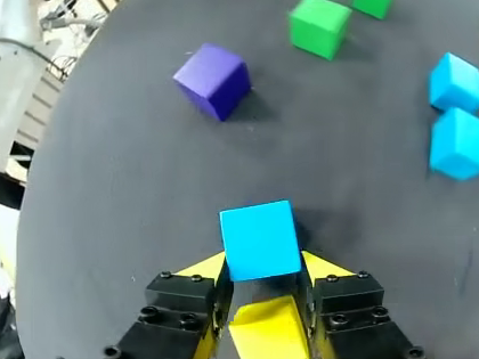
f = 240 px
> I'm curious how wide the blue cube at (259, 233) is.
0.029 m
> Farther one, the green cube at (317, 21) or the yellow cube at (267, 329)?
The green cube
> camera to the blue cube at (259, 233) distance pls
0.092 m
